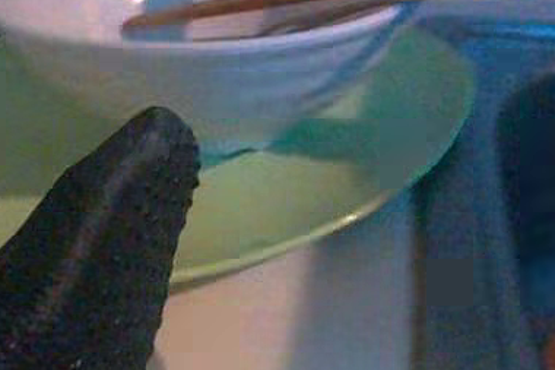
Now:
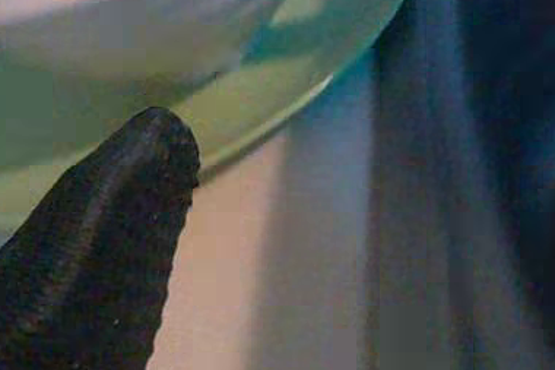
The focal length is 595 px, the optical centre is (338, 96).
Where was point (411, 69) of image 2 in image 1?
[456, 215]
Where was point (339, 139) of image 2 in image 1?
[376, 277]
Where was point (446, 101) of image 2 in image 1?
[494, 265]
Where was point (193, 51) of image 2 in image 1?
[236, 131]
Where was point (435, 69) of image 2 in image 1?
[482, 223]
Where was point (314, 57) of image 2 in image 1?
[355, 172]
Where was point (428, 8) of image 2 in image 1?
[473, 150]
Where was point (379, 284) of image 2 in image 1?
out of view
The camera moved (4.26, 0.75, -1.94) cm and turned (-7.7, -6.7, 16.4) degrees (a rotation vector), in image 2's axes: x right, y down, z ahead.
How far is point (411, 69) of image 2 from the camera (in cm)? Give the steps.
Same point in image 1: (456, 215)
Lens distortion: small
Corrected for the turn = (456, 215) rotated by (7.7, 6.7, -16.4) degrees = (546, 88)
Parallax in x = 546 - 411 = 135 px
Pixels from centre = 546 - 338 = 208 px
Depth = (focal length × move right - pixels from centre × move ahead) / parallax = (595 × 4.26 - 208 × (-1.94)) / 135 = (2534.7 - (-403.52)) / 135 = 2938.22 / 135 = 21.8 cm
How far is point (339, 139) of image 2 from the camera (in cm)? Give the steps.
Same point in image 1: (376, 277)
Lens distortion: small
Corrected for the turn = (376, 277) rotated by (7.7, 6.7, -16.4) degrees = (482, 169)
Parallax in x = 482 - 339 = 143 px
Pixels from centre = 482 - 338 = 144 px
Depth = (focal length × move right - pixels from centre × move ahead) / parallax = (595 × 4.26 - 144 × (-1.94)) / 143 = (2534.7 - (-279.36)) / 143 = 2814.06 / 143 = 19.7 cm
